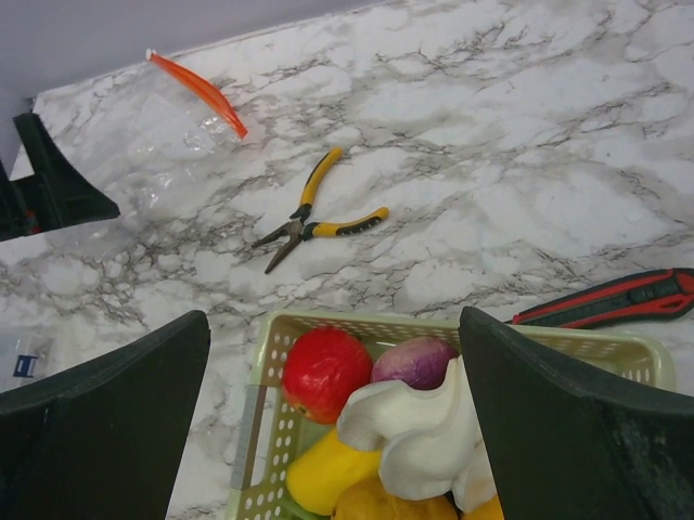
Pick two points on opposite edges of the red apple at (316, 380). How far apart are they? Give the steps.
True size ≈ 7.4 cm
Edge pixels: (294, 407), (353, 337)
Apparent size = √((353 - 294)² + (407 - 337)²) = 92 px
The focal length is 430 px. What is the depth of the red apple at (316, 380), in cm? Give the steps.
Distance = focal length · true size / apparent size = 430 · 7.4 / 92 = 34.6 cm
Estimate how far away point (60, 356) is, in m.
0.550
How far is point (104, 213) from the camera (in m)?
0.432
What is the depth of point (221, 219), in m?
0.526
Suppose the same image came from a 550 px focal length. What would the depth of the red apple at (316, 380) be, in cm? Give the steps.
Distance = focal length · true size / apparent size = 550 · 7.4 / 92 = 44.2 cm
